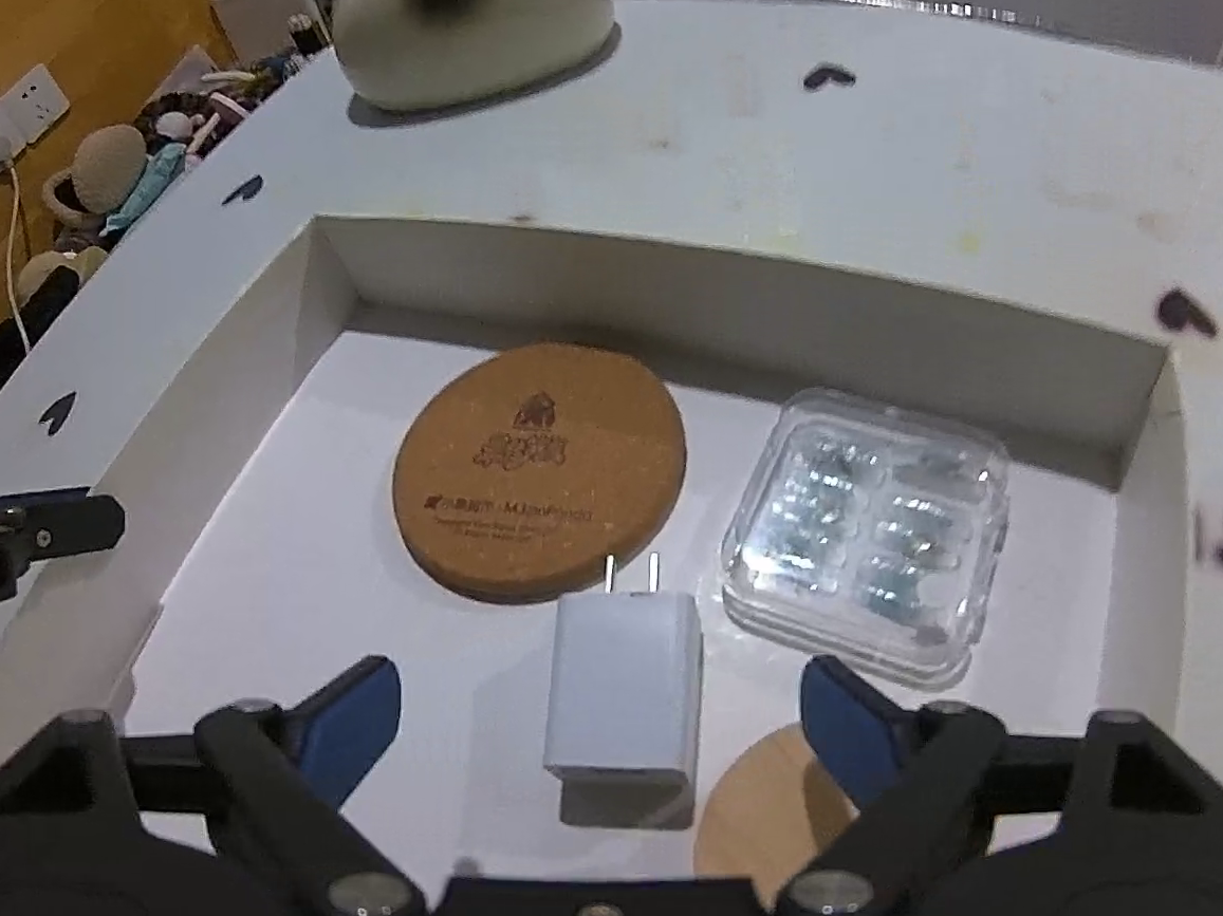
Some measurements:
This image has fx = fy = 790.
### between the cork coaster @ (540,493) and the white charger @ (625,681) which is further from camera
The cork coaster.

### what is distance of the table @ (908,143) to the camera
327 millimetres.

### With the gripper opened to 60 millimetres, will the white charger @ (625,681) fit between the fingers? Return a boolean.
True

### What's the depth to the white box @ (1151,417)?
188 millimetres.

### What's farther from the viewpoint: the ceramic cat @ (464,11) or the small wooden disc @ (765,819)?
The ceramic cat.

